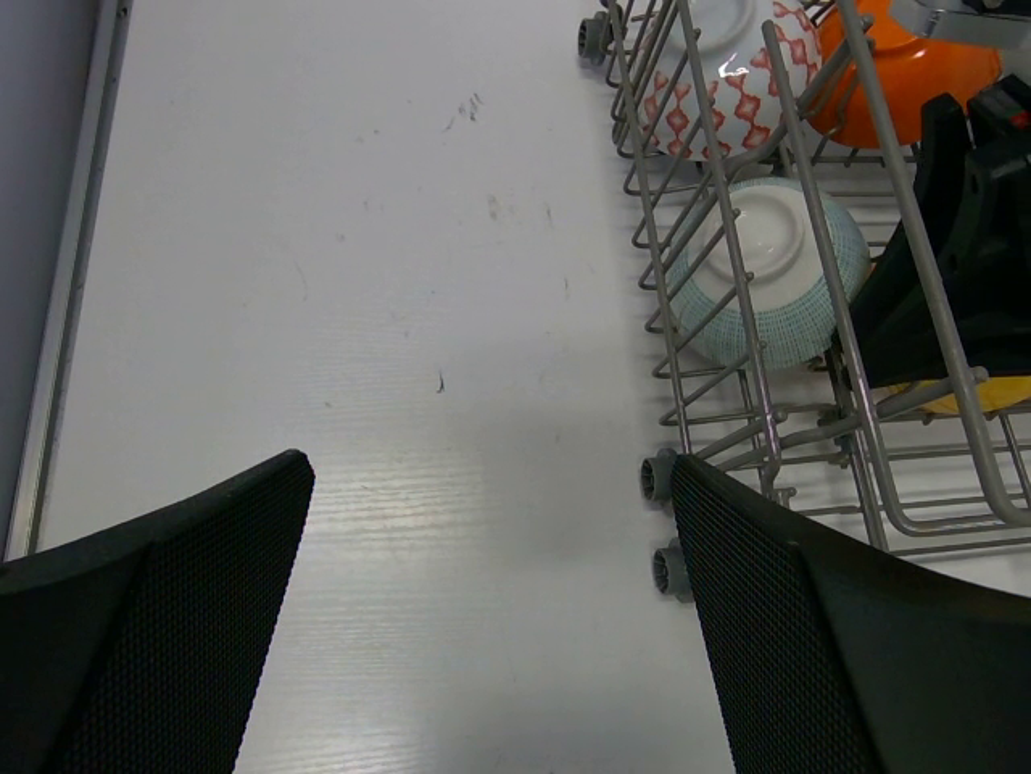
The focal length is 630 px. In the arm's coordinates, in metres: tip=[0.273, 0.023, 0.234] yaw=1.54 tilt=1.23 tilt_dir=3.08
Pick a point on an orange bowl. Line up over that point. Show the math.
Orange bowl: pixel (919, 68)
Where the gripper would land: (462, 557)
Offset right in the picture ≈ 0.252 m
Offset up in the picture ≈ 0.273 m
Picture right, in the arm's axes = (cos(yaw), sin(yaw)) = (cos(1.54), sin(1.54)) = (0.031, 1.000)
Picture up, in the arm's axes = (-sin(yaw), cos(yaw)) = (-1.000, 0.031)
Move = offset right × picture right + offset up × picture up = 0.252 × (0.031, 1.000) + 0.273 × (-1.000, 0.031) = (-0.265, 0.260) m
New position = tip + move = (0.273, 0.023) + (-0.265, 0.260) = (0.008, 0.283) m
Distance to move = √((-0.265)² + 0.260²) = 0.371 m
Lined up before moving (within 0.02 m)? 0.371 ≥ 0.02, so no
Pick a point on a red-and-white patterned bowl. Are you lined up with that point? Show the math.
Red-and-white patterned bowl: pixel (735, 57)
Where the gripper would land: (462, 557)
Offset right in the picture ≈ 0.138 m
Offset up in the picture ≈ 0.265 m
Picture right, in the arm's axes = (cos(yaw), sin(yaw)) = (cos(1.54), sin(1.54)) = (0.031, 1.000)
Picture up, in the arm's axes = (-sin(yaw), cos(yaw)) = (-1.000, 0.031)
Move = offset right × picture right + offset up × picture up = 0.138 × (0.031, 1.000) + 0.265 × (-1.000, 0.031) = (-0.261, 0.146) m
New position = tip + move = (0.273, 0.023) + (-0.261, 0.146) = (0.012, 0.169) m
Distance to move = √((-0.261)² + 0.146²) = 0.299 m
Lined up (within 0.02 m)? 0.299 ≥ 0.02, so no
